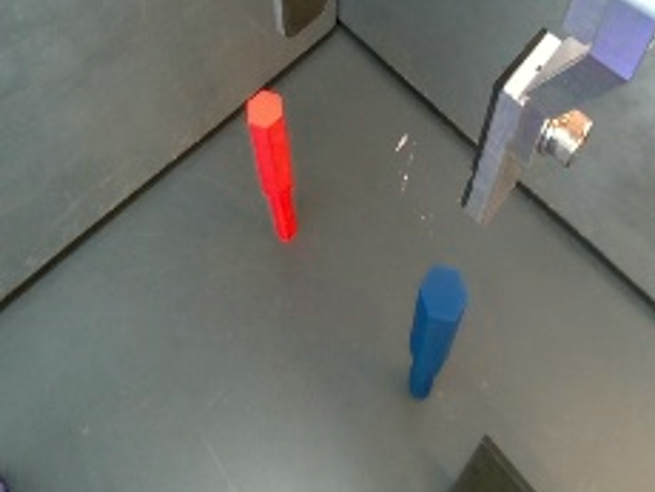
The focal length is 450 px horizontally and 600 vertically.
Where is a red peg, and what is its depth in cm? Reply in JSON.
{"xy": [274, 166], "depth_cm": 27.4}
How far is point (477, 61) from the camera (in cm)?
36.5
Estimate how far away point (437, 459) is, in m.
0.265
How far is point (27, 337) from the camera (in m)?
0.299
